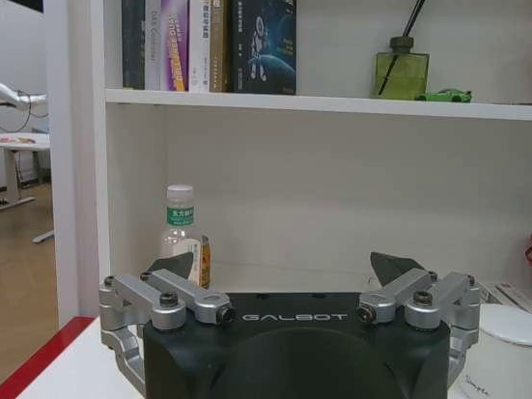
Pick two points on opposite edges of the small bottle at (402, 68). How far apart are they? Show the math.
Actual size ~ 8.8 cm
Endpoints: (376, 67), (427, 69)
Size in pixels = sqrt((427 - 376)**2 + (69 - 67)**2) = 51 px
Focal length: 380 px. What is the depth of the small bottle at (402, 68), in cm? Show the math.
Distance = focal length * actual size / size in pixels = 380 * 8.8 / 51 = 65.6 cm
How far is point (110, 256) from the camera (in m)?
0.569
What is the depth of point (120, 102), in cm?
56.9
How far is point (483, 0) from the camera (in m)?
0.670
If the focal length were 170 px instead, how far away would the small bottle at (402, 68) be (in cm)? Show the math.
Distance = focal length * actual size / size in pixels = 170 * 8.8 / 51 = 29.3 cm
